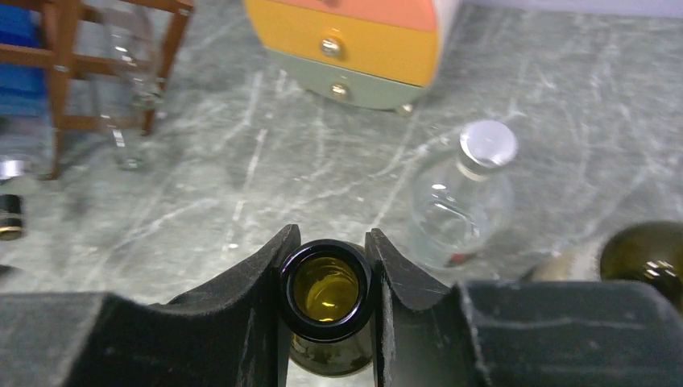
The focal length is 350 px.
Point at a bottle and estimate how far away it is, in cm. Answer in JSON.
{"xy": [463, 201], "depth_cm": 27.8}
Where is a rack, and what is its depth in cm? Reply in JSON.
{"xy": [67, 64], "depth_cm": 39.7}
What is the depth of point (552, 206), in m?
0.428
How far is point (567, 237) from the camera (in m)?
0.412
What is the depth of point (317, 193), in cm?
47.2
